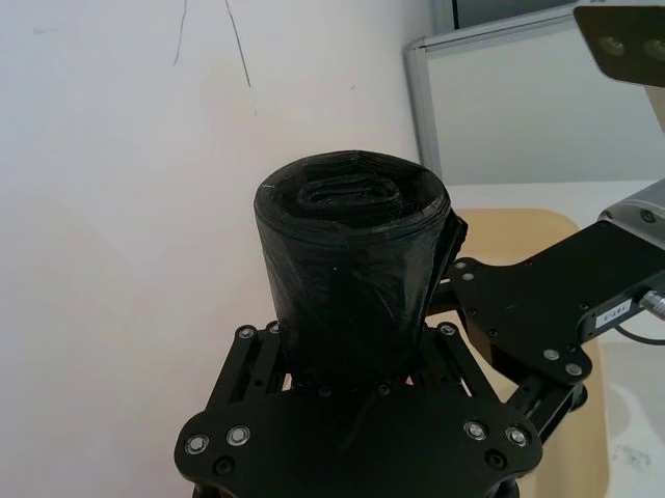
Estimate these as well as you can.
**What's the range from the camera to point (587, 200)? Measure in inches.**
around 27.4 inches

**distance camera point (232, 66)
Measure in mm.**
around 349 millimetres

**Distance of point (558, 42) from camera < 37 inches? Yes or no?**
yes

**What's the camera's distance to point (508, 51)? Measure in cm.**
around 77.5 centimetres

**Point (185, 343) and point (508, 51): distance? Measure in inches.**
around 31.1 inches

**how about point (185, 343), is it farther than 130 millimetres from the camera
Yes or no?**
yes

